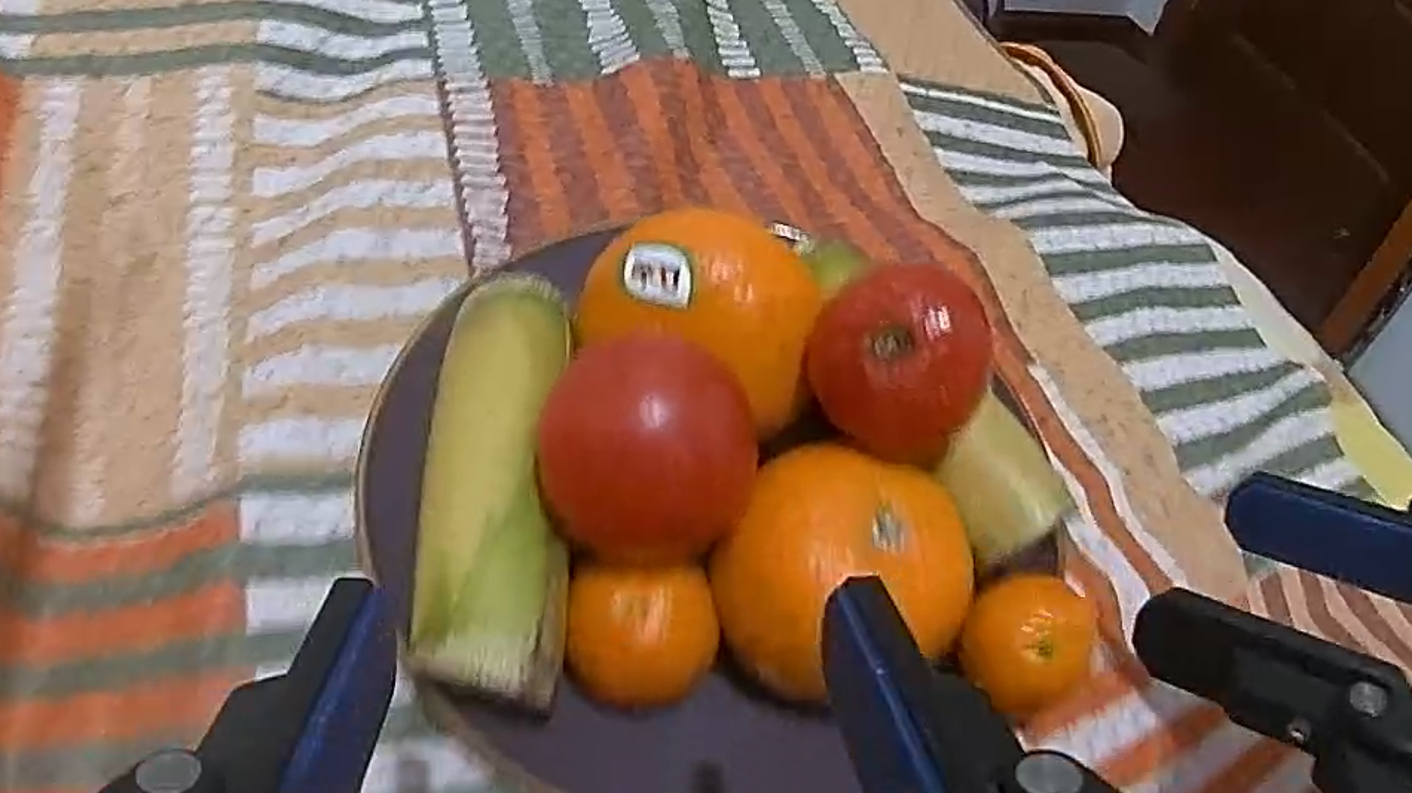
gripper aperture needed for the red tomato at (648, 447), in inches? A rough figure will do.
2 in.
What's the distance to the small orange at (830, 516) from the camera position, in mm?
199 mm.
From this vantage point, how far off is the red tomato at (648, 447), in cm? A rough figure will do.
19 cm.
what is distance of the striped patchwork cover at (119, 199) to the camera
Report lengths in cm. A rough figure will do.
29 cm.
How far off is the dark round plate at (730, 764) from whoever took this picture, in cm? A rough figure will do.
20 cm.
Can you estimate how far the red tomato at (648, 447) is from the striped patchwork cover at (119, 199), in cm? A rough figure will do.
22 cm.
